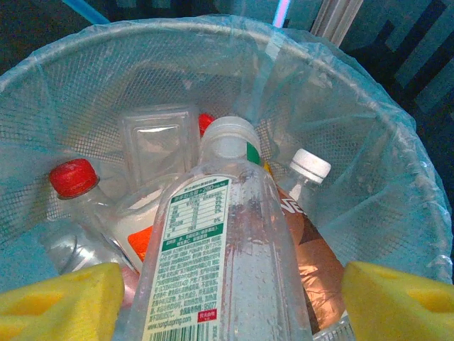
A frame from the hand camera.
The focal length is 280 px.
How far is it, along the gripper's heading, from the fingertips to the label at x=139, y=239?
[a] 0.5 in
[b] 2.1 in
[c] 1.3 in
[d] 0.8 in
b
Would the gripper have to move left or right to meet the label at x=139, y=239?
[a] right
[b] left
b
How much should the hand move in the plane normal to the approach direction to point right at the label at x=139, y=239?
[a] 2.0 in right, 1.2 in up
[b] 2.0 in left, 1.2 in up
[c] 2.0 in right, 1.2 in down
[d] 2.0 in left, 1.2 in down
d
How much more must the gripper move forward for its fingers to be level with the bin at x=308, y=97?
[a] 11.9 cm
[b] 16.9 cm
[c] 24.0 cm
b
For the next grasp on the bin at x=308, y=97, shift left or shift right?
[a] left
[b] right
b
